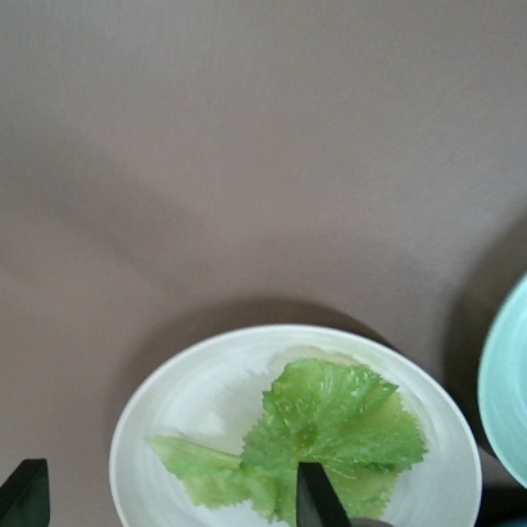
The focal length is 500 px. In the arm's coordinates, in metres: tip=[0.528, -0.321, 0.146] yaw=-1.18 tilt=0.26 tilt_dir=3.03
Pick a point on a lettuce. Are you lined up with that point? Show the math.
Lettuce: pixel (327, 425)
Where the gripper would land: (212, 347)
Error right in the picture ≈ 0.068 m
Error up in the picture ≈ -0.048 m
Picture right, in the arm's axes = (cos(yaw), sin(yaw)) = (cos(-1.18), sin(-1.18)) = (0.381, -0.925)
Picture up, in the arm's axes = (-sin(yaw), cos(yaw)) = (0.925, 0.381)
Move = error right · picture right + error up · picture up = 0.068 · (0.381, -0.925) + (-0.048) · (0.925, 0.381) = (-0.018, -0.081) m
New position = tip + move = (0.528, -0.321) + (-0.018, -0.081) = (0.510, -0.402) m
Length of the move = √((-0.018)² + (-0.081)²) = 0.083 m
Lined up (within 0.02 m)? 0.083 ≥ 0.02, so no
